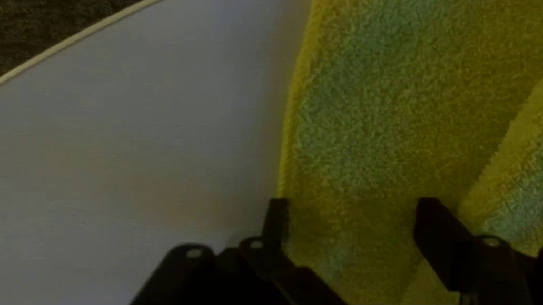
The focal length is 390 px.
The z-distance from the camera to the spot at (101, 143) is 155mm.
The spot at (140, 166) is at a depth of 158mm.
Measured from the camera, the closer of the spot at (397, 280) and the spot at (179, 61) is the spot at (179, 61).
The spot at (266, 227) sits 133mm from the camera.
Along the camera's viewing axis, the spot at (3, 108) is 150mm out.
The distance from the camera to the spot at (381, 44) comes out to 144mm.
The straight-line distance between the spot at (381, 44) and the spot at (266, 227) is 79mm.
The segment joining the spot at (140, 166) and the spot at (101, 143) has a length of 17mm.
